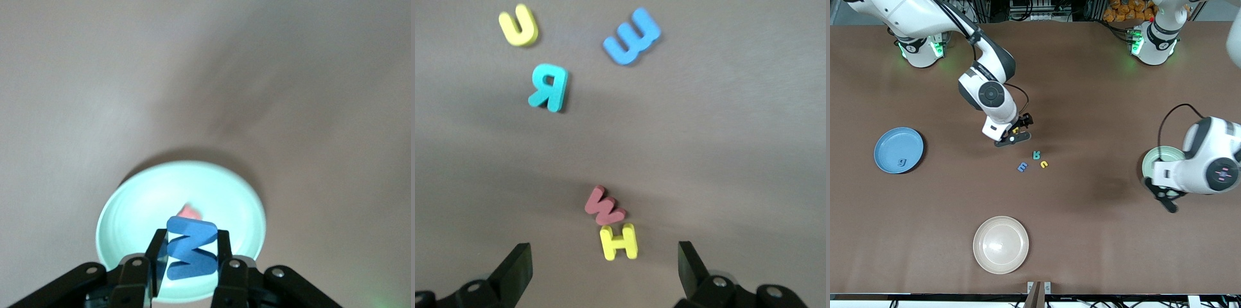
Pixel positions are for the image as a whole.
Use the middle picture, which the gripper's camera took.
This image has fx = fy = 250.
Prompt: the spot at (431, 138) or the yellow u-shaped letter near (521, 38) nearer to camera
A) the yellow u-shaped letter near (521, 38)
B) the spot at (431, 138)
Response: A

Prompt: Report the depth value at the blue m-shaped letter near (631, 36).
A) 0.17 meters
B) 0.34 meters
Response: A

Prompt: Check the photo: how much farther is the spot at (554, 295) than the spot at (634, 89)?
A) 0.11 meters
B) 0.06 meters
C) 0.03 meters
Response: B

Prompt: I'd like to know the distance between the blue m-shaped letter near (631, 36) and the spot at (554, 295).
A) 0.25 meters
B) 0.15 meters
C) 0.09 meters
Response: A

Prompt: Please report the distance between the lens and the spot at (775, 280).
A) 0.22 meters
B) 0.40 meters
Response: A

